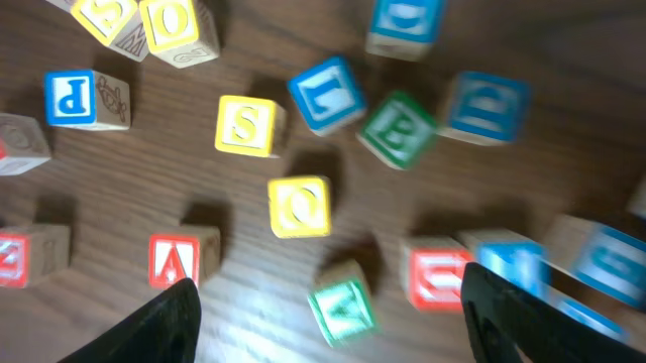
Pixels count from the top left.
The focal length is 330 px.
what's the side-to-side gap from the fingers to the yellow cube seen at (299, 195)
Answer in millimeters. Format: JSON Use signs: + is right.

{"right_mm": -11}

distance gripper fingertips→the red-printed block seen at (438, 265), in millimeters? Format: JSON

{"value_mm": 94}

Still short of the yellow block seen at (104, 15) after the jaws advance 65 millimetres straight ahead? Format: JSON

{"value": true}

